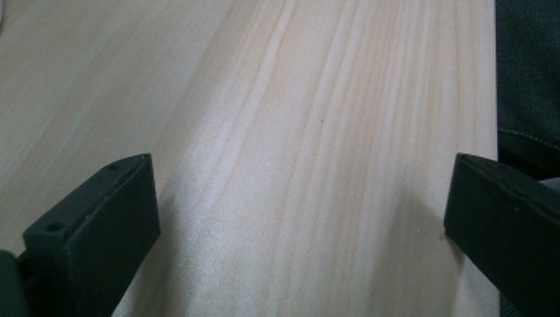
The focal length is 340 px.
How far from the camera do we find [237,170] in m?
0.114

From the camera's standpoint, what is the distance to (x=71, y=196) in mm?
67

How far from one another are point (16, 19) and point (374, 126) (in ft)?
0.505

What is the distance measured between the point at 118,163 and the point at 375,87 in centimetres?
9.7

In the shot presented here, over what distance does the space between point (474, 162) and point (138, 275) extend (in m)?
0.094

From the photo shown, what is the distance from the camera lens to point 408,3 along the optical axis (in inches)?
6.11

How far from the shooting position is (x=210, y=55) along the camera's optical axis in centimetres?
13.5

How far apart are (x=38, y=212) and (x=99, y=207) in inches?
2.18

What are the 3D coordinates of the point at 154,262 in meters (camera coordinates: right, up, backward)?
(-0.037, -0.031, -0.100)

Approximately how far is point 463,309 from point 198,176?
0.292 ft

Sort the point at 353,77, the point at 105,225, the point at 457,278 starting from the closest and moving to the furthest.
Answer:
the point at 105,225 → the point at 457,278 → the point at 353,77

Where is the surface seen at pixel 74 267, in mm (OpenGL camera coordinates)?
(-36, -19, -58)

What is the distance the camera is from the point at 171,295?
0.315 ft

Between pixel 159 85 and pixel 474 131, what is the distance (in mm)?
119

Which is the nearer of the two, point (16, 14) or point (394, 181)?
point (394, 181)

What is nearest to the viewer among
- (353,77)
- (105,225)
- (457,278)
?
(105,225)

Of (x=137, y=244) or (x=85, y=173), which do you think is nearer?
(x=137, y=244)

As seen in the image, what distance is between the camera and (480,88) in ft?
0.449

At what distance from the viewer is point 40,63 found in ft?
0.422

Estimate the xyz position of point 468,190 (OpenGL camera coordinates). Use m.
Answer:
(0.042, -0.007, -0.078)

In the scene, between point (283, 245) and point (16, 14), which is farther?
point (16, 14)

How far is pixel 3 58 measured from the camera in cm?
12.8

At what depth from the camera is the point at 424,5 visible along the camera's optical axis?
0.156 metres
